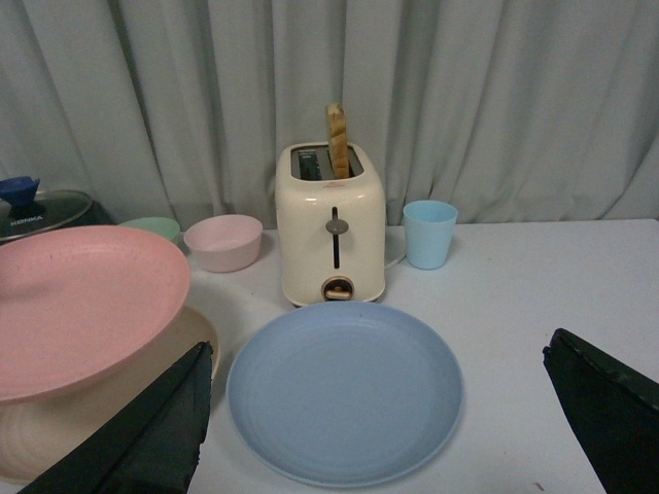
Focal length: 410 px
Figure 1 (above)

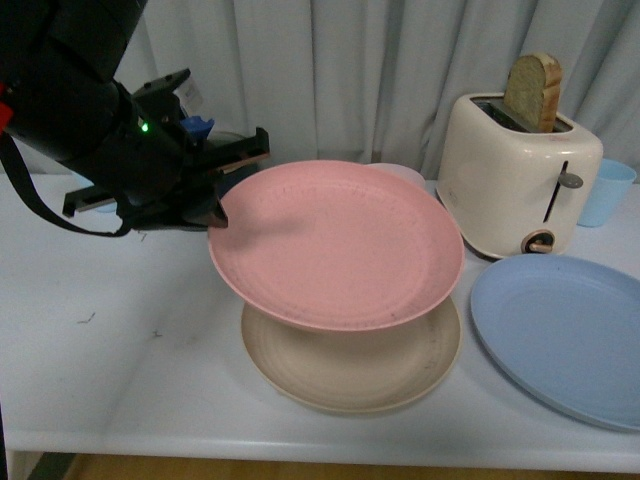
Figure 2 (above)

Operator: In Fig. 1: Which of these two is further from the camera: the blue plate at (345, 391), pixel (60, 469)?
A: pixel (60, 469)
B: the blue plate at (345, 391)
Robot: B
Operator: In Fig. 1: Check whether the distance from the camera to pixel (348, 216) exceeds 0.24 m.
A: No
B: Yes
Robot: B
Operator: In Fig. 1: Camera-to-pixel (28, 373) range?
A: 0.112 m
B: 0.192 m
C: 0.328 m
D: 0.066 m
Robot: C
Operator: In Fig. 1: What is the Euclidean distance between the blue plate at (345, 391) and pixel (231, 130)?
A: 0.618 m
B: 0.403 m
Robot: B
